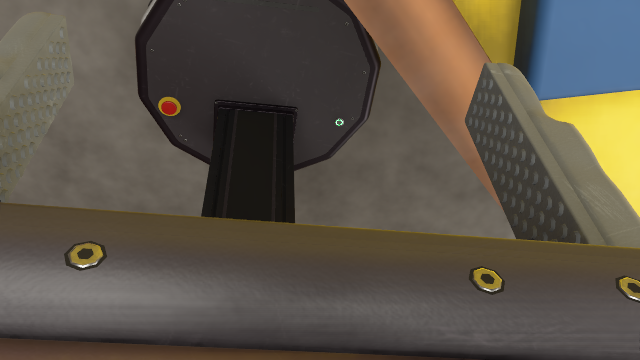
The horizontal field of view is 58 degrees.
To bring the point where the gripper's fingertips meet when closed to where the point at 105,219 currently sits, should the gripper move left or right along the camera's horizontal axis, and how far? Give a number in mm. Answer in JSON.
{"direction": "left", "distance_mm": 17}

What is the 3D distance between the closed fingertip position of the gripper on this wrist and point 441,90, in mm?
237

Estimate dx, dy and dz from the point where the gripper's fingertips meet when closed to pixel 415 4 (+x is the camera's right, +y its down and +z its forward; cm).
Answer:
(6.7, -7.3, 18.1)

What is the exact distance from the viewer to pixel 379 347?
66 millimetres

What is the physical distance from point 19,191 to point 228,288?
1869mm

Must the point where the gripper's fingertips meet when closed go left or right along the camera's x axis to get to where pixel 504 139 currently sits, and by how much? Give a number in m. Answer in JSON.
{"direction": "right", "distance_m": 0.057}

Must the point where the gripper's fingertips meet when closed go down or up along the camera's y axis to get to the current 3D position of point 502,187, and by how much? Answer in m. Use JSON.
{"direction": "down", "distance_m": 0.032}

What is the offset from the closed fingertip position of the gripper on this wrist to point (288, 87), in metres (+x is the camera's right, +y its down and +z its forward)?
(-0.057, -0.168, 1.085)

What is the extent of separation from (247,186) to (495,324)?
0.998 metres

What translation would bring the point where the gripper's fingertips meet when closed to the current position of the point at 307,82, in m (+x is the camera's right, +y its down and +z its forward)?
(-0.016, -0.178, 1.080)

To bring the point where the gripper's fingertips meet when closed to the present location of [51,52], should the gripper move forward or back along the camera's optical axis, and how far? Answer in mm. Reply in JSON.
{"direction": "back", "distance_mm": 22}

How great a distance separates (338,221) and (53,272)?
179.2cm

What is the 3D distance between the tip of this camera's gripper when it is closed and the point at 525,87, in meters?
0.065

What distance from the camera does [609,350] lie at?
0.229 feet

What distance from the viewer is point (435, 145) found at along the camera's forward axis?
1682mm

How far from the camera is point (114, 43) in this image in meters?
1.442

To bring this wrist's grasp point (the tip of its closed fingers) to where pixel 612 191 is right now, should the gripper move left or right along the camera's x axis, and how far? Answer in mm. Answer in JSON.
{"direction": "right", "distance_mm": 71}

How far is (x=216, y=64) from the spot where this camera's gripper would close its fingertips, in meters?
1.083

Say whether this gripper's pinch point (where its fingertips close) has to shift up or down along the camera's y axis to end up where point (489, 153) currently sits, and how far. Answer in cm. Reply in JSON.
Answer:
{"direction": "down", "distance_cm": 2.3}

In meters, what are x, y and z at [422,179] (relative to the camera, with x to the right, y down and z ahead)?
(0.310, -0.002, 1.759)
